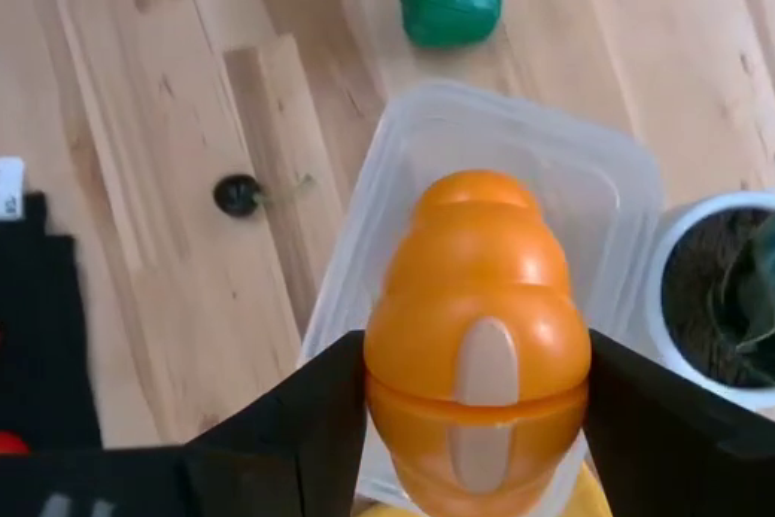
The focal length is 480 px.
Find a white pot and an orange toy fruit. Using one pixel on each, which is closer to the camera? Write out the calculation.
White pot: pixel (652, 341), depth ≈ 21.3 cm
Orange toy fruit: pixel (476, 332), depth ≈ 7.9 cm
Compare the depths: 7.9 < 21.3
Closer to the camera: orange toy fruit
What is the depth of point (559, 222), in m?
0.28
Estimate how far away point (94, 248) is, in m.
0.28
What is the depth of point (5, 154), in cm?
28.1
